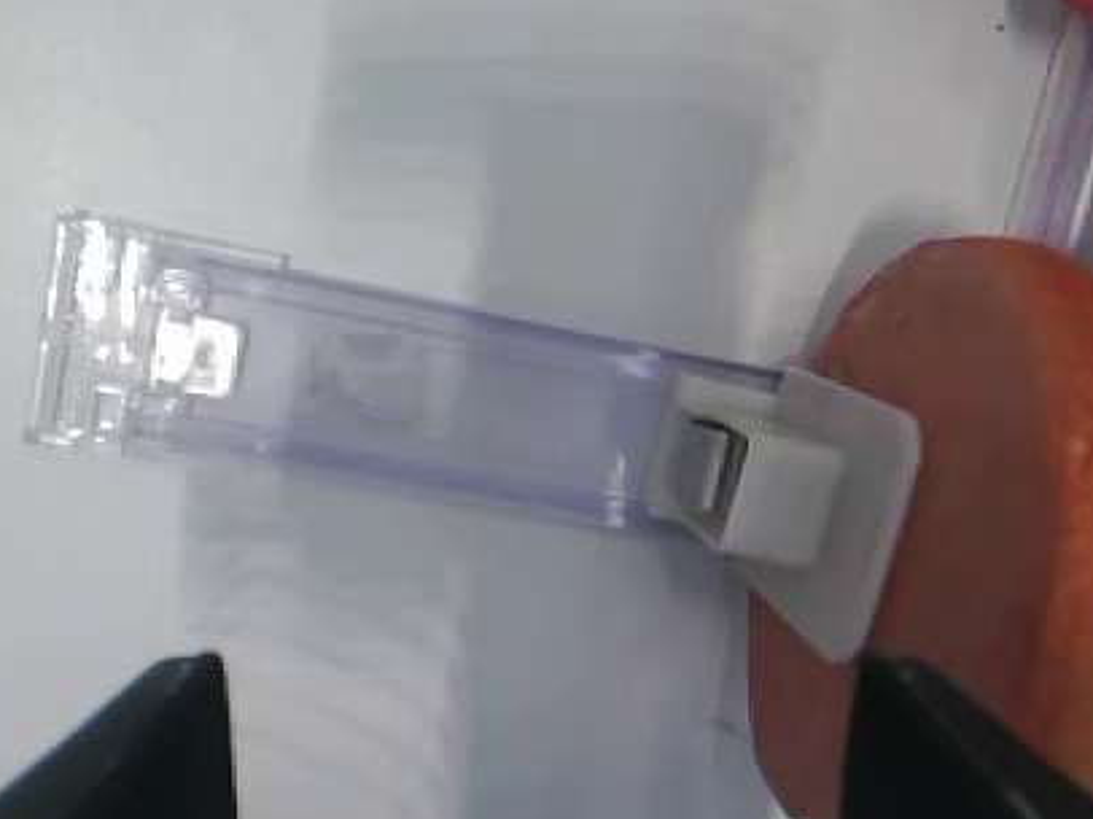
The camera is 23 cm above the table.
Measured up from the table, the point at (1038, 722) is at 10 cm.
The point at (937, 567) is 7 cm above the table.
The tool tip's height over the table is 12 cm.
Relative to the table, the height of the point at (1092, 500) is 9 cm.
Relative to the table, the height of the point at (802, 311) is 0 cm.
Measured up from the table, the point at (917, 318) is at 5 cm.
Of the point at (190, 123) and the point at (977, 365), the point at (977, 365) is higher.
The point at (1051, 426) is 9 cm above the table.
